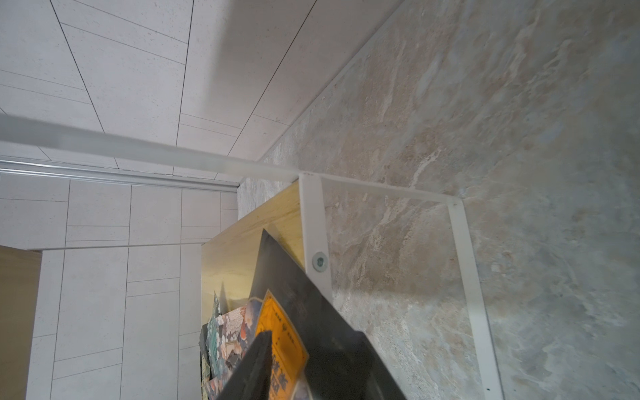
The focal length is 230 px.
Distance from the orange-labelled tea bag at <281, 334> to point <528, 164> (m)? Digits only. 0.191
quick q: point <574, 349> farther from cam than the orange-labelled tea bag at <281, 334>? Yes
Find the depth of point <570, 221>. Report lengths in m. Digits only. 0.146
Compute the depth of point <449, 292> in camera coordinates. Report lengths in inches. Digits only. 7.9
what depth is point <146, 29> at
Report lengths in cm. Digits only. 27.4
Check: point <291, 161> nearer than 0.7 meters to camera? Yes
